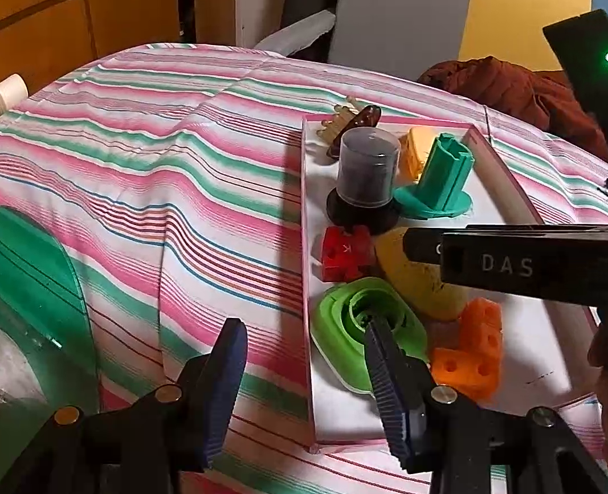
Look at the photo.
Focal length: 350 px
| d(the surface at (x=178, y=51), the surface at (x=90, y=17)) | 342 millimeters. |
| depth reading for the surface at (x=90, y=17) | 596 millimeters. |
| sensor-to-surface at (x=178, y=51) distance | 557 millimeters. |
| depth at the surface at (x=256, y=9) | 1190 millimeters. |
